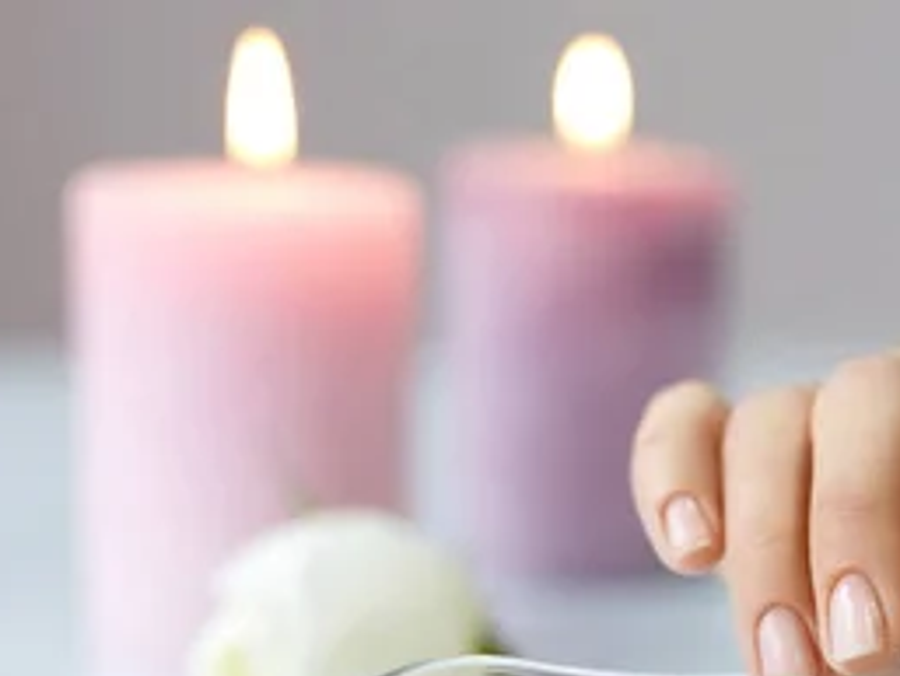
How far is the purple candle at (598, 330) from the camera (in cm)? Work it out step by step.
Edges: (584, 33), (584, 576)
Physical span ≈ 9.1 cm
Apparent span = 576 − 33 = 543 px
Focal length ≈ 4530 px
Distance from the camera = focal length × physical span / apparent span = 4530 × 9.1 / 543 = 75.9 cm
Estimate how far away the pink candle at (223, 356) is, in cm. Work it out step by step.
Edges: (266, 29), (111, 671)
Physical span ≈ 10.1 cm
Apparent span = √((266 − 111)² + (671 − 29)²) = 660 px
Distance from the camera = focal length × physical span / apparent span = 4530 × 10.1 / 660 = 69.3 cm
